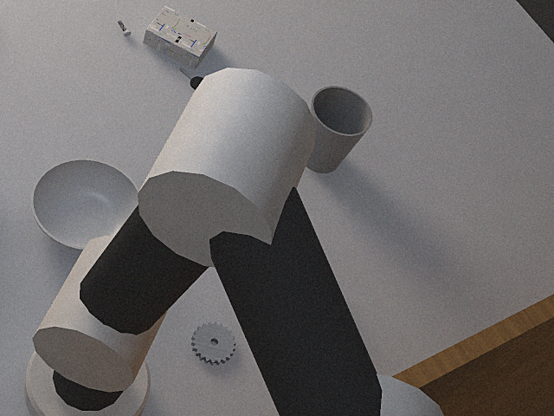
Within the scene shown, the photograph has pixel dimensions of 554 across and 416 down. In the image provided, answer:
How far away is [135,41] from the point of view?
57.27 inches

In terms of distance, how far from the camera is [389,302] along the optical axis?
1.31m

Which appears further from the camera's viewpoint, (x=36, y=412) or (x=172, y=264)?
(x=36, y=412)

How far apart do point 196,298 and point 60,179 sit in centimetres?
23.5

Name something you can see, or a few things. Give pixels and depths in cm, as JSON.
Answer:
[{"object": "box", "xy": [179, 37], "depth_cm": 144.3}, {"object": "bowl", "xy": [82, 201], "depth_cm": 126.2}]

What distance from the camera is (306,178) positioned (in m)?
1.39

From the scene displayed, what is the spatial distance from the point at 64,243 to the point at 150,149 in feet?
0.73

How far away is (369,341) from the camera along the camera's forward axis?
4.150ft

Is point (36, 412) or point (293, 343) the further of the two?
point (36, 412)

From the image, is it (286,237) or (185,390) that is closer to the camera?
(286,237)

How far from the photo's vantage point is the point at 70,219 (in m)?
1.24

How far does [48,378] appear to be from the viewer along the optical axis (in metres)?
1.08

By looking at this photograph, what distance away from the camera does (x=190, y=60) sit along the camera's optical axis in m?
1.44

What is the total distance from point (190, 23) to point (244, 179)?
83.1cm

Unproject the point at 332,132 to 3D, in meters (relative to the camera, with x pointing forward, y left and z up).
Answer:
(1.315, -0.076, 0.103)

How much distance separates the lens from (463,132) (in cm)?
153.7

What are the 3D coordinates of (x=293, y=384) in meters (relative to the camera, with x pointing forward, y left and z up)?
(0.711, -0.012, -0.129)

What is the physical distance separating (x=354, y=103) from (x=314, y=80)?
15.3 centimetres
